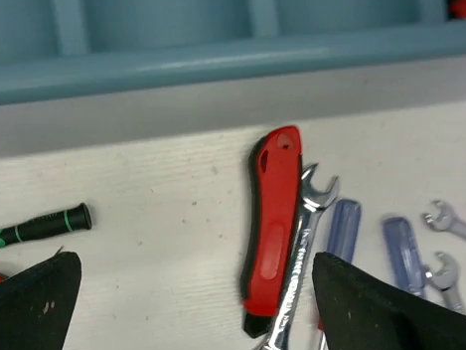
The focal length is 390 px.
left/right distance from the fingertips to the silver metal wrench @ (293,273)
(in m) Right: 0.07 m
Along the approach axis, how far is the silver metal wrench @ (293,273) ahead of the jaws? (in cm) 8 cm
